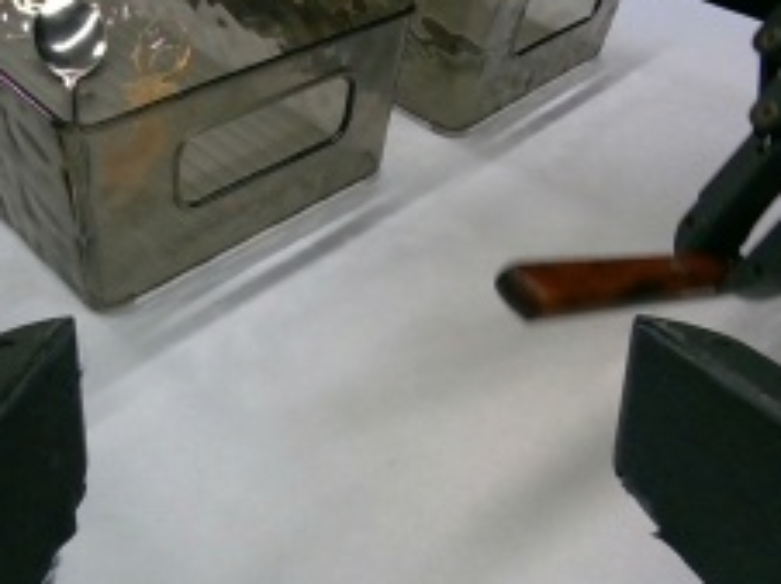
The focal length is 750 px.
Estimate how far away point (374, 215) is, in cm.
31.7
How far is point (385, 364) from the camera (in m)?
0.258
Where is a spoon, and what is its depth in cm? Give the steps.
Position in the image: (67, 12)
Edge pixels: (40, 47), (102, 16)
Span in the image = √((102 − 40)² + (47 − 16)²) = 69 px
Actual span ≈ 3.4 cm
Depth = focal length × actual span / span in the image = 750 × 3.4 / 69 = 37.0 cm
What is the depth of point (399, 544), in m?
0.211
